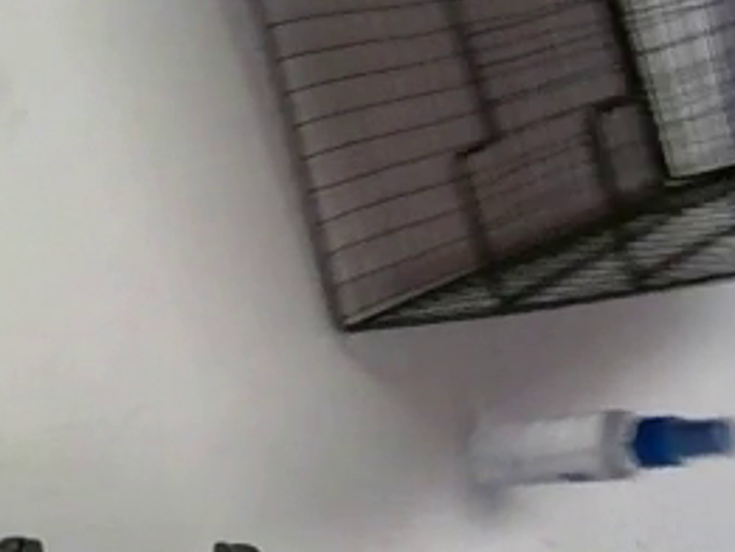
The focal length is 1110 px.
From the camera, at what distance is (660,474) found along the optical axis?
67.1 centimetres

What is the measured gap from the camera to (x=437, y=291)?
0.557 m

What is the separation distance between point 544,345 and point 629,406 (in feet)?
0.265

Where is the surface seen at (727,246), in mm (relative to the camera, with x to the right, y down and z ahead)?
(129, -9, 440)

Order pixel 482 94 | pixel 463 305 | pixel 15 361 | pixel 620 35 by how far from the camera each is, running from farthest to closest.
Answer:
pixel 620 35, pixel 482 94, pixel 463 305, pixel 15 361

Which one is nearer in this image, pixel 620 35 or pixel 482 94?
pixel 482 94

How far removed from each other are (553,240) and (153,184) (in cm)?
25.7

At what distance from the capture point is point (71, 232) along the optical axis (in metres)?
0.422

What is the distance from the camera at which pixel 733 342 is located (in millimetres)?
751

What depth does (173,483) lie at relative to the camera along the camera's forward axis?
1.420ft

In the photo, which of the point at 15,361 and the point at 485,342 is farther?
the point at 485,342

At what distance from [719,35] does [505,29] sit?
0.215 meters

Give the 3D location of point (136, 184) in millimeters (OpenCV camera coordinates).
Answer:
(-93, -37, 447)

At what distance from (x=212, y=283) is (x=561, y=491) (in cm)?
24.5

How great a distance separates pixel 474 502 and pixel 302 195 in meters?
0.176

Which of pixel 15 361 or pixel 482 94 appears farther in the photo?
pixel 482 94

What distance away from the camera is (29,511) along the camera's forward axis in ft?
1.266

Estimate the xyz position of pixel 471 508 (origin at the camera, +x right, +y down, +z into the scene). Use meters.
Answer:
(0.051, 0.115, 0.554)

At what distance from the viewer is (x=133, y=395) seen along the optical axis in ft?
1.401

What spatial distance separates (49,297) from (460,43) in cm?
28.1

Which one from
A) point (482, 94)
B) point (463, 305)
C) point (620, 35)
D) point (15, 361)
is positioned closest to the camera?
point (15, 361)

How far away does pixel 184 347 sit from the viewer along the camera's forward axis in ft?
1.471

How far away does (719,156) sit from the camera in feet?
2.493
